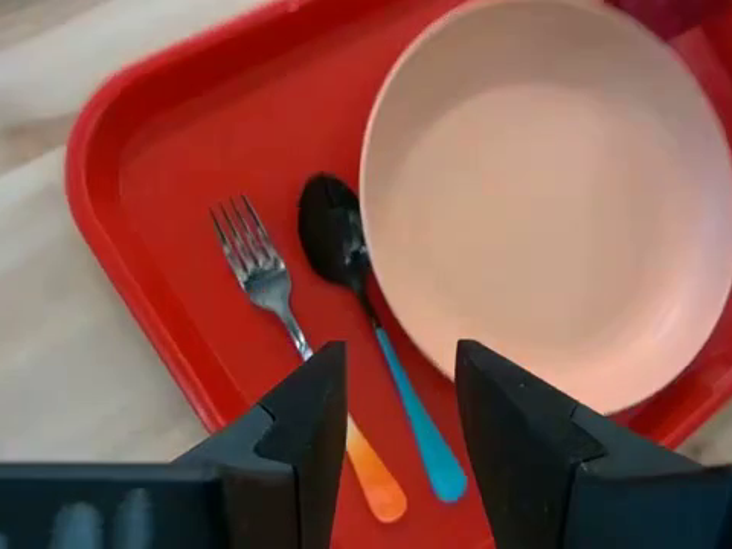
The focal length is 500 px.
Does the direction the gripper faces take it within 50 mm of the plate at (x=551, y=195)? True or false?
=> false
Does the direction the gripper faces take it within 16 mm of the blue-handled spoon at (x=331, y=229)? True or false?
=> false
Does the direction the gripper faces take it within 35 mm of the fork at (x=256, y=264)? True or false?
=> false
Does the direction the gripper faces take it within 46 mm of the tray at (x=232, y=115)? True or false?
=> false
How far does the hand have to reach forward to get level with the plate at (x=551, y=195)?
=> 22.1 cm from the fingertips.
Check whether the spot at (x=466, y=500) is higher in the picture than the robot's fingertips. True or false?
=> False.
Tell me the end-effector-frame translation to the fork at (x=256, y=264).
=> Go 6.9 cm to the left, 3.1 cm down and 16.3 cm forward.
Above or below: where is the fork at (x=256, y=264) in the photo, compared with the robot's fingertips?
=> In the photo, the fork at (x=256, y=264) is above the robot's fingertips.
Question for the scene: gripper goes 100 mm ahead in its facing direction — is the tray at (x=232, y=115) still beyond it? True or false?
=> true
